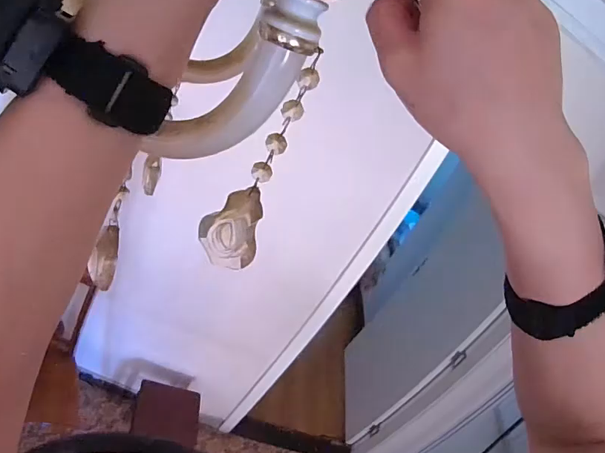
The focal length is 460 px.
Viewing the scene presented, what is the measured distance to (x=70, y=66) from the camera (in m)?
0.152

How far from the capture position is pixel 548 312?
20.7 centimetres

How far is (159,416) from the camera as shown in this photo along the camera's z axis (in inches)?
76.82

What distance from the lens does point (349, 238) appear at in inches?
61.18

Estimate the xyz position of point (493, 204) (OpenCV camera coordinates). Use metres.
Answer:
(0.085, -0.009, 0.190)

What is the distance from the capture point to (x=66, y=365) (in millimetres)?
1894

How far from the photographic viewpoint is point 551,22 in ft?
0.591

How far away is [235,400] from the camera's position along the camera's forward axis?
93.84 inches

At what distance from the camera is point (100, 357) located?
215.6 cm

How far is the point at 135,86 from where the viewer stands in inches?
6.62
